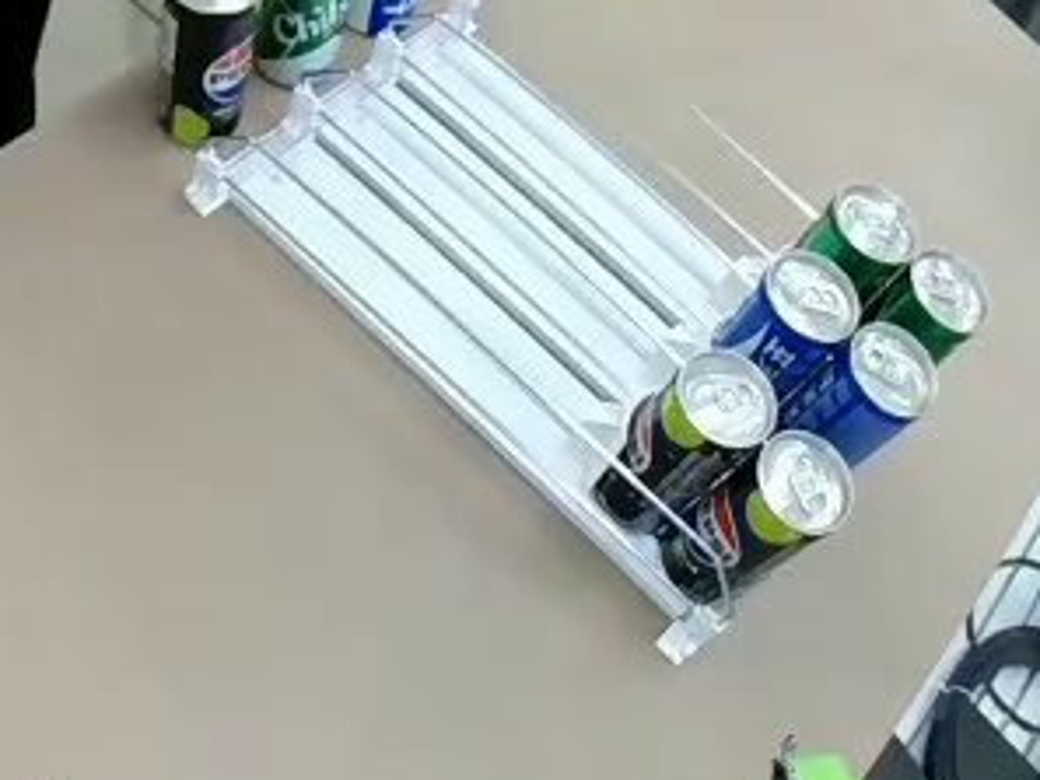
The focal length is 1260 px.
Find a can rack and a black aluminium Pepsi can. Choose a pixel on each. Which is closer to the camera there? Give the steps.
Can rack: at (527, 274), depth ≈ 73.1 cm
Black aluminium Pepsi can: at (208, 22), depth ≈ 63.5 cm
Comparison: 63.5 < 73.1
Closer: black aluminium Pepsi can
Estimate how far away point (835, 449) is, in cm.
57.1
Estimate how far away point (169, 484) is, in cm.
64.5
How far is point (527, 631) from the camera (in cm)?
65.2
